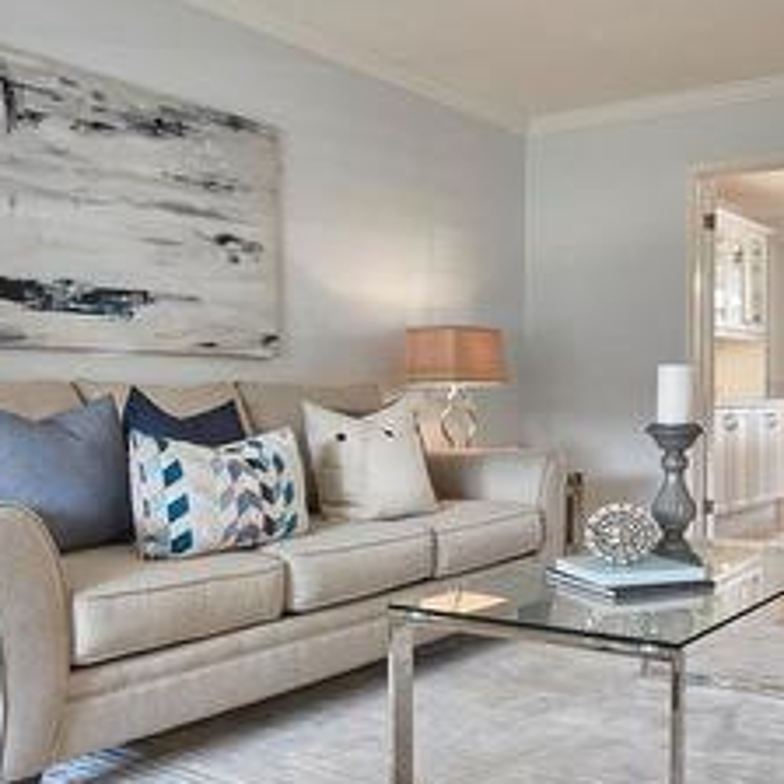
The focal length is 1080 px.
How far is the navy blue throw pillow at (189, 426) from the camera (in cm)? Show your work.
Edges: (121, 412), (246, 425)
Real span: about 36.3 cm
Span in the image = sqrt((246 - 121)^2 + (425 - 412)^2) = 126 px
Distance = focal length * real span / span in the image = 1080 * 36.3 / 126 = 311.1 cm
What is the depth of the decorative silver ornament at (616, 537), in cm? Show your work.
Edges: (582, 533), (660, 533)
Real span: about 18.6 cm
Span in the image = 660 - 582 = 78 px
Distance = focal length * real span / span in the image = 1080 * 18.6 / 78 = 257.5 cm
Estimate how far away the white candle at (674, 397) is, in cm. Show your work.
Edges: (675, 363), (674, 424)
Real span: about 15.2 cm
Span in the image = sqrt((675 - 674)^2 + (424 - 363)^2) = 61 px
Distance = focal length * real span / span in the image = 1080 * 15.2 / 61 = 269.1 cm
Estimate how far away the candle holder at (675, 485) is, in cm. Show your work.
Edges: (674, 423), (674, 560)
Real span: about 34.0 cm
Span in the image = 560 - 423 = 137 px
Distance = focal length * real span / span in the image = 1080 * 34.0 / 137 = 268.0 cm
